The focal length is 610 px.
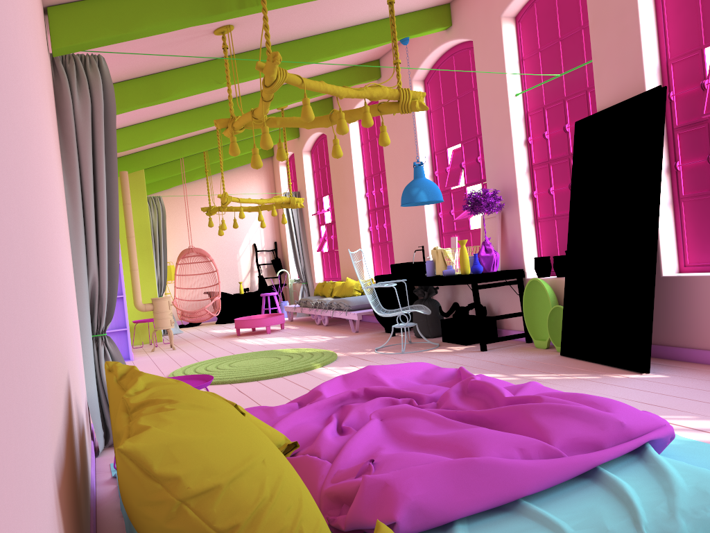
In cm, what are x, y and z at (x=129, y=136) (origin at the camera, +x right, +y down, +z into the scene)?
(-293, -178, 799)

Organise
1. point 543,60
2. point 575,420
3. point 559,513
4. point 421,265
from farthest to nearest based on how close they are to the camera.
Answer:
point 421,265, point 543,60, point 575,420, point 559,513

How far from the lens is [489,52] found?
6.96m

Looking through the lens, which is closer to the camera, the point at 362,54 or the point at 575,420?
the point at 575,420

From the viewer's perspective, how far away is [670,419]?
3540 millimetres

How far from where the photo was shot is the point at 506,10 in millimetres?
6660

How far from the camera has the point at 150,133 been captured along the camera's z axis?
26.6ft

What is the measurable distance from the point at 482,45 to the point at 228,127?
129 inches

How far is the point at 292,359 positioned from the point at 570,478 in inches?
200

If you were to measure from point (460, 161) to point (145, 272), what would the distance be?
19.6ft

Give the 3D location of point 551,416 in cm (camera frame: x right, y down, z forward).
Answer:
(76, 56, 239)

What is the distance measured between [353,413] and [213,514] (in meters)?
1.39

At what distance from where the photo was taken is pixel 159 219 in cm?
1228

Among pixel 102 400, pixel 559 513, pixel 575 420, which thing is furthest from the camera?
pixel 102 400

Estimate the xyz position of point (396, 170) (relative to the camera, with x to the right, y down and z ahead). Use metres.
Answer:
(0.63, -1.56, 9.29)

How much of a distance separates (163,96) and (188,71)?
0.37m

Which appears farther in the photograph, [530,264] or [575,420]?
[530,264]

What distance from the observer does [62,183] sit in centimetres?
400

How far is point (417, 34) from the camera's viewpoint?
738 centimetres

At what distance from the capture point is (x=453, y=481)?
196 centimetres

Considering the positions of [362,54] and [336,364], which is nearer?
[336,364]

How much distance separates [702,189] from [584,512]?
3.93m

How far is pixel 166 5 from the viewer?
428cm
